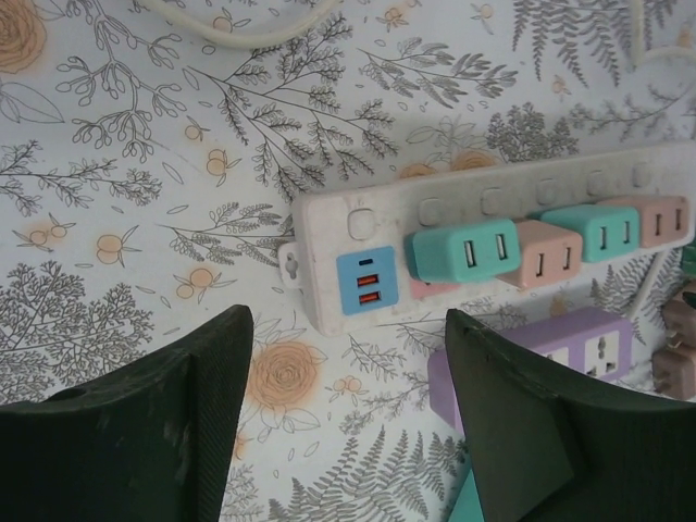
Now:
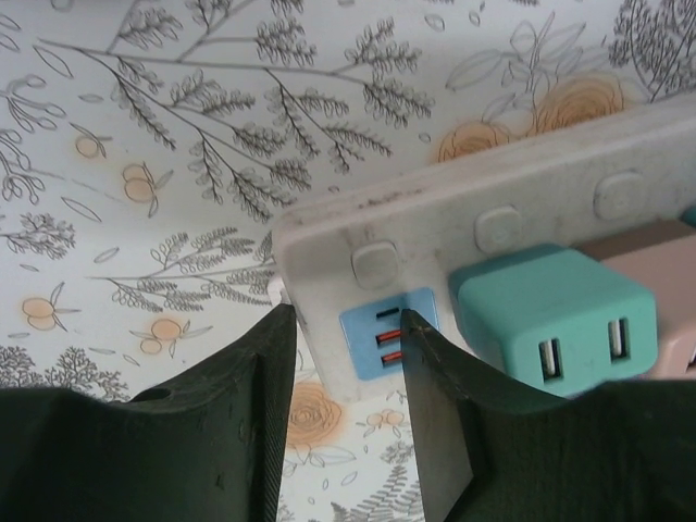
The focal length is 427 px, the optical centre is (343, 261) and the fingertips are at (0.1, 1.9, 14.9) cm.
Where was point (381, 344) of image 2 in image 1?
[360, 285]
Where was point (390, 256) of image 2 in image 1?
[371, 219]
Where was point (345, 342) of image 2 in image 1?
[338, 280]
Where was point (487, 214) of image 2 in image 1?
[426, 200]
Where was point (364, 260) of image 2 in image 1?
[356, 219]
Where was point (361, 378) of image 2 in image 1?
[344, 313]
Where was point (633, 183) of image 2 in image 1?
[499, 193]
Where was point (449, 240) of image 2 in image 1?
[404, 214]
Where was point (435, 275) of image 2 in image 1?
[395, 237]
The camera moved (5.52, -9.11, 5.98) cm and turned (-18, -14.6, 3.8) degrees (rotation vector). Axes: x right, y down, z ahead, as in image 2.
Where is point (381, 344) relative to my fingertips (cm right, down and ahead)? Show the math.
Match in image 1: (360, 285)
Lens distortion: small
Without the rotation = (360, 285) rotated by (18, 14.6, -3.8) degrees = (473, 140)
Parallax in y = 140 - 344 = -204 px
Pixels from centre = 140 - 261 = -121 px
Depth = (focal length * move down - pixels from centre * move ahead) / parallax = (427 * (-9.11) - (-121) * 5.98) / (-204) = (-3889.97 - (-723.58)) / (-204) = -3166.39 / (-204) = 15.5 cm
Right of the camera = (x - centre x) * depth / focal length = (381 - 343) * 15.5 / 427 = 1.4 cm
Down from the camera = (y - centre y) * depth / focal length = (344 - 261) * 15.5 / 427 = 3.0 cm
Offset = (right, down, depth) - fingertips = (1.4, 3.0, 15.5) - (0.1, 1.9, 14.9) = (1.3, 1.1, 0.6) cm
Is that point where the fingertips would close? maybe
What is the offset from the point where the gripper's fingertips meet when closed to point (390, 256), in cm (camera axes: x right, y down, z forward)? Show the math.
Match in image 1: (371, 219)
Lens distortion: small
Without the rotation = (371, 219) rotated by (18, 14.6, -3.8) degrees = (485, 61)
Parallax in y = 61 - 256 = -195 px
Pixels from centre = 61 - 261 = -200 px
Depth = (focal length * move down - pixels from centre * move ahead) / parallax = (427 * (-9.11) - (-200) * 5.98) / (-195) = (-3889.97 - (-1196)) / (-195) = -2693.97 / (-195) = 13.8 cm
Right of the camera = (x - centre x) * depth / focal length = (390 - 343) * 13.8 / 427 = 1.5 cm
Down from the camera = (y - centre y) * depth / focal length = (256 - 261) * 13.8 / 427 = -0.2 cm
Offset = (right, down, depth) - fingertips = (1.5, -0.2, 13.8) - (0.1, 1.9, 14.9) = (1.4, -2.1, -1.1) cm
Is that point where the fingertips would close? no
